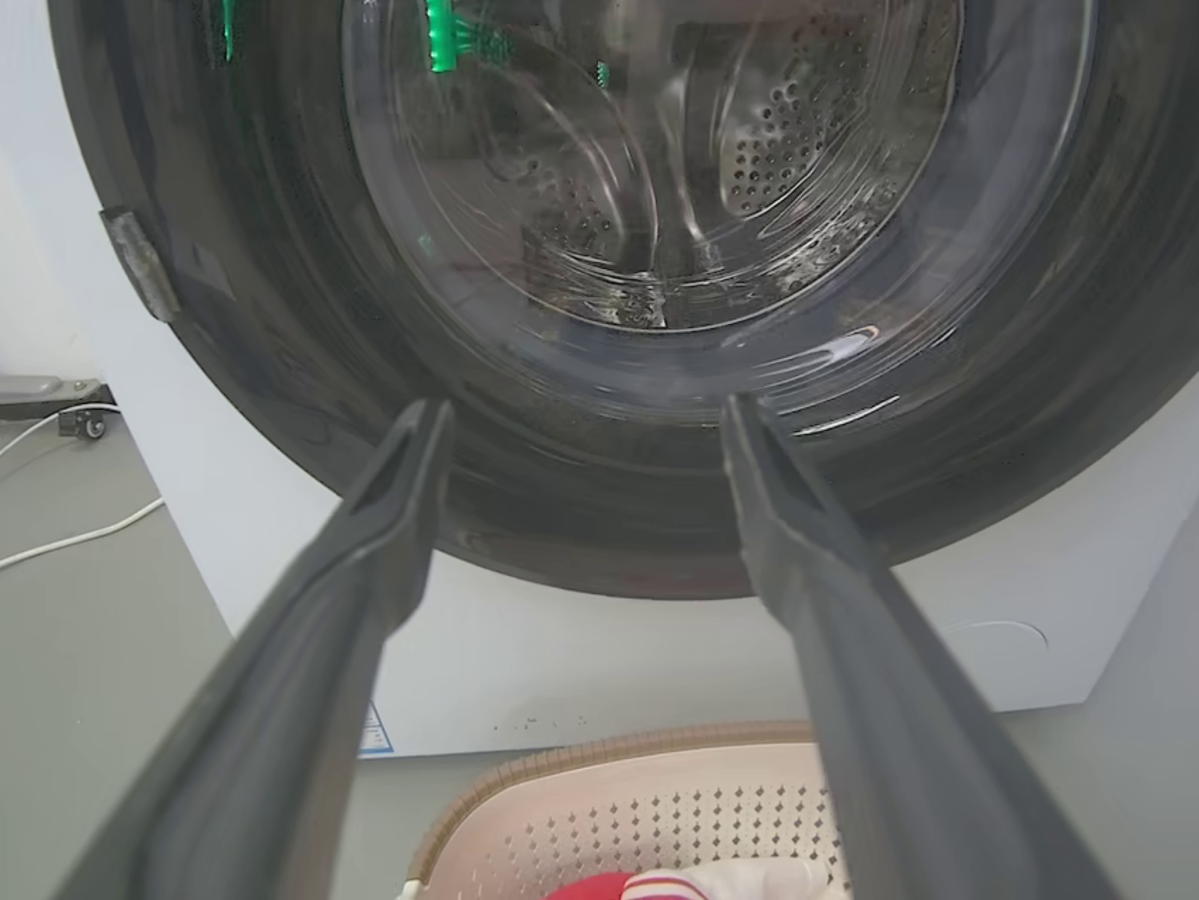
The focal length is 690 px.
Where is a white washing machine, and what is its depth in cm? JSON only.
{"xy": [607, 678], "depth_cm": 46.7}
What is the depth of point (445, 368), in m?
0.32
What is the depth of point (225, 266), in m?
0.28
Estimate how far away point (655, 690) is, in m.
0.48
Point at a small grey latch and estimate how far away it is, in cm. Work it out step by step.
Position in the image: (140, 261)
Edges: (115, 210), (170, 321)
Size in pixels = √((170 − 115)² + (321 − 210)²) = 124 px
Real size ≈ 4.7 cm
Depth = focal length × real size / size in pixels = 690 × 4.7 / 124 = 26.2 cm
